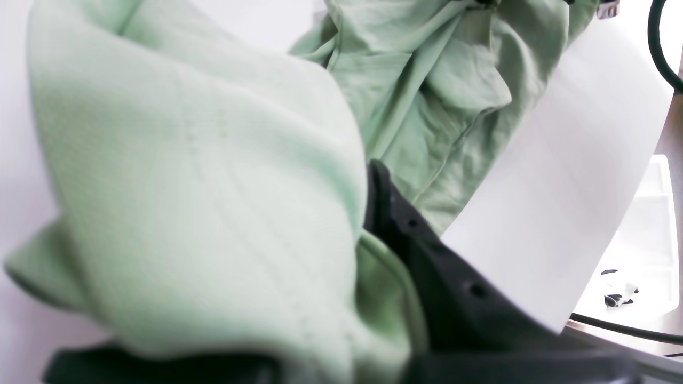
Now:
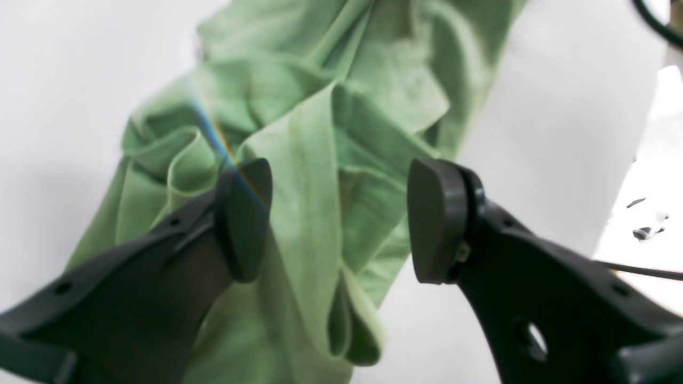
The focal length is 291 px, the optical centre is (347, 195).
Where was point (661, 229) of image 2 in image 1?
[630, 301]
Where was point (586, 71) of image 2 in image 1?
[613, 108]
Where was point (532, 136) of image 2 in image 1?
[567, 147]
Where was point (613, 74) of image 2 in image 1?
[632, 116]
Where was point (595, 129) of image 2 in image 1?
[614, 154]
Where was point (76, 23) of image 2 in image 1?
out of view
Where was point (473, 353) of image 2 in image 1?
hidden
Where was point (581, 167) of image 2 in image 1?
[600, 181]
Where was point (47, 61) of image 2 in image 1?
out of view
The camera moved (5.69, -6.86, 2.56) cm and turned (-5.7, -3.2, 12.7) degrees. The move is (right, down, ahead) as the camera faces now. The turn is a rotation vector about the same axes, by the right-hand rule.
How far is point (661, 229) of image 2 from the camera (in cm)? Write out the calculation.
Same point in image 1: (630, 301)
Lens distortion: too large to triangulate
Estimated depth ~ 96.1 cm
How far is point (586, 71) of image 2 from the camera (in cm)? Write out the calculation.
Same point in image 1: (613, 108)
Lens distortion: small
With the camera's turn undone = (613, 108) rotated by (5.7, 3.2, -12.7) degrees = (626, 4)
Shift in y = 4 - 71 = -67 px
Pixels from centre = 4 - 195 = -191 px
Depth = (focal length * move down - pixels from centre * move ahead) / shift = (291 * (-6.86) - (-191) * 2.56) / (-67) = (-1996.26 - (-488.96)) / (-67) = -1507.3 / (-67) = 22.5 cm
